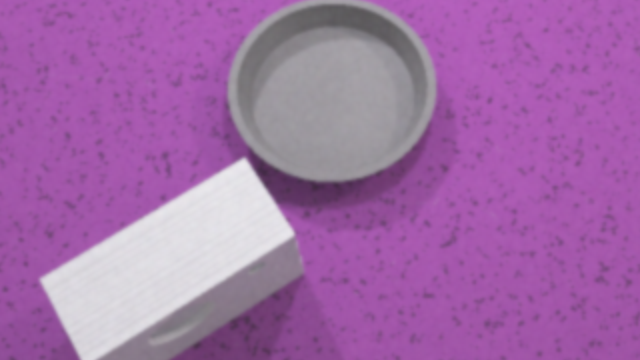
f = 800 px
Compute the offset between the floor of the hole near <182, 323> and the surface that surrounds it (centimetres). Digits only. 0.6
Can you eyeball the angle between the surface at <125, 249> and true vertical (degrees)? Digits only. 90
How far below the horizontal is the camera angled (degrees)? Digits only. 69
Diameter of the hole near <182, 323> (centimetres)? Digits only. 3.5
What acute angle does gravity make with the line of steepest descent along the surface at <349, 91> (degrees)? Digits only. 90
